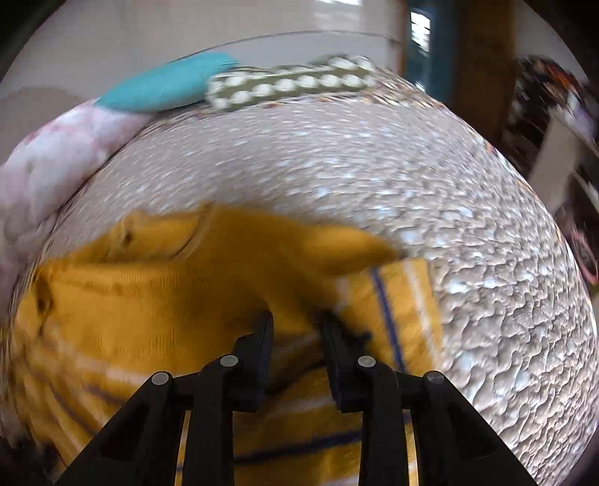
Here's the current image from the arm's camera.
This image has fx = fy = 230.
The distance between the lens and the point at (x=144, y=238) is 19.5 cm.
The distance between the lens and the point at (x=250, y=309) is 12.4 cm.
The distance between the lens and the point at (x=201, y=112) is 51.2 cm.
